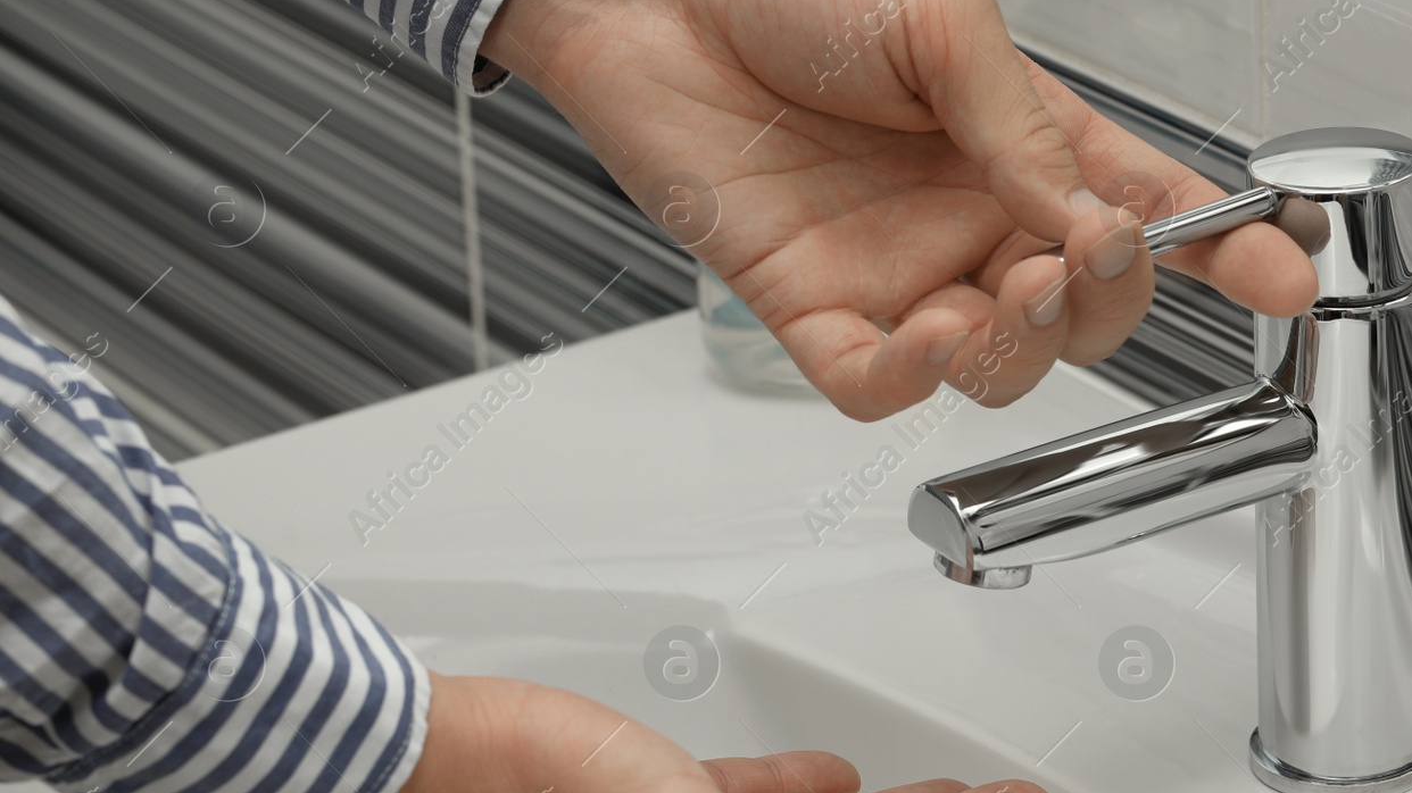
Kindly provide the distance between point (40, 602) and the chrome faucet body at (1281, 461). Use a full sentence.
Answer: The actual distance between point (40, 602) and the chrome faucet body at (1281, 461) is close to 10.8 inches.
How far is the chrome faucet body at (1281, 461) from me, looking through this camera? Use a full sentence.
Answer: The distance from the camera to the chrome faucet body at (1281, 461) is 25.9 inches.
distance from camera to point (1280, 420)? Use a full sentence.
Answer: Measured from the camera, point (1280, 420) is 25.8 inches away.
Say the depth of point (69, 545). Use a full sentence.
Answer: From where the picture was taken, point (69, 545) is about 21.8 inches away.
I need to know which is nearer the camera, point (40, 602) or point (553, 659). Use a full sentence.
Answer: Of point (40, 602) and point (553, 659), the lower depth value goes to point (40, 602).
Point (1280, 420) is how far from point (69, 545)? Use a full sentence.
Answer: In the real scene, point (69, 545) and point (1280, 420) are separated by 10.6 inches, point to point.
